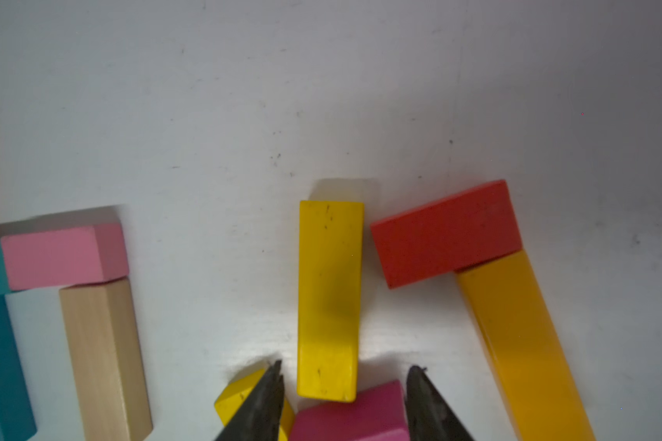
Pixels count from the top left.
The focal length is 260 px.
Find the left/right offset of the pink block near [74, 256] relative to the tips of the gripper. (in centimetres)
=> Estimate: 14.4 centimetres left.
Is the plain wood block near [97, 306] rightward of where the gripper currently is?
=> no
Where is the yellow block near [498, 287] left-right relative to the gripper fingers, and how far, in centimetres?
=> 6.6 centimetres right.
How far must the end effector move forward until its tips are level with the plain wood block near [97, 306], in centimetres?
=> Still 4.6 centimetres.
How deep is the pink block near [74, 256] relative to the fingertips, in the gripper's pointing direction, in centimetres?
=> About 5.5 centimetres along the axis.
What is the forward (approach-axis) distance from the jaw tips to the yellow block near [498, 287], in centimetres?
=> Approx. 3.2 centimetres.
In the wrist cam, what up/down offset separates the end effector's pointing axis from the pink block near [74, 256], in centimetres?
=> Jog 1.6 centimetres up.
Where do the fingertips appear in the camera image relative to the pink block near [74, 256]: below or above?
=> The fingertips appear below the pink block near [74, 256] in the camera image.
